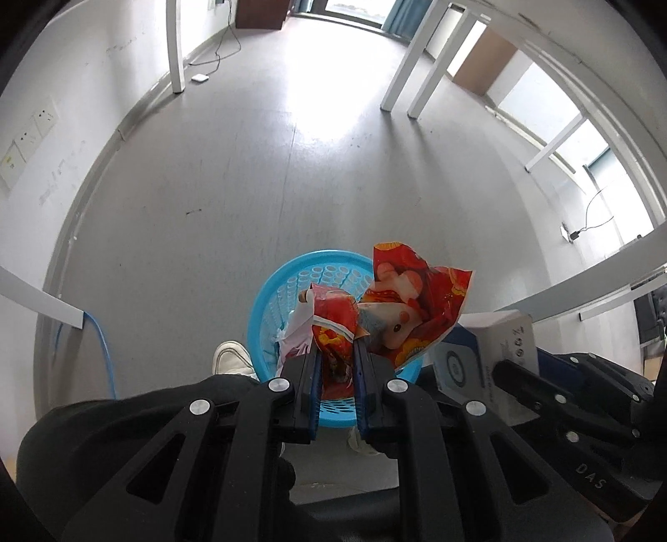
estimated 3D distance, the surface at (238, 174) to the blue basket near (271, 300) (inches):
20.6
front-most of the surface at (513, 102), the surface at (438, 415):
surface at (438, 415)
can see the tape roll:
no
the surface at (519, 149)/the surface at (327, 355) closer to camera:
surface at (327, 355)
